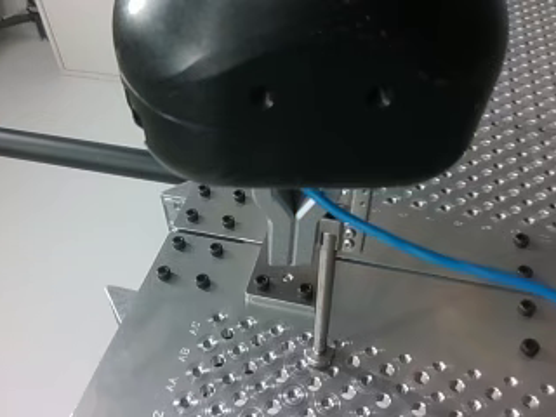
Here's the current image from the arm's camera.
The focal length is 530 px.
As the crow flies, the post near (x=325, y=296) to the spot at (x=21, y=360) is 1.03 m.
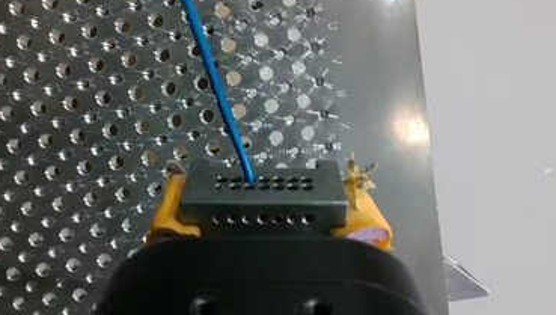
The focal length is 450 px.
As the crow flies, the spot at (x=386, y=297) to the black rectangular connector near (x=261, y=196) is 0.05 m.
